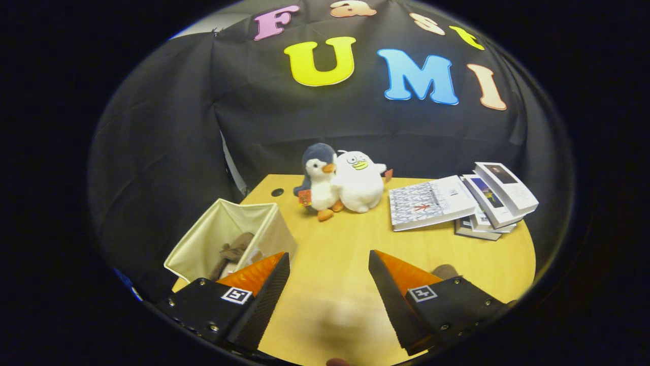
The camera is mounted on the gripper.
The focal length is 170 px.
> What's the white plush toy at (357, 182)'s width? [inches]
5.7 in.
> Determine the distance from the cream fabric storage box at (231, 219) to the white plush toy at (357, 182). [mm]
372 mm.
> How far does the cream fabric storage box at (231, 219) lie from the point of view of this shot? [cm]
40.0 cm.
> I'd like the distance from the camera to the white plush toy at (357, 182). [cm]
44.7 cm.
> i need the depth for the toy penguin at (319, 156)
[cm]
42.4 cm.
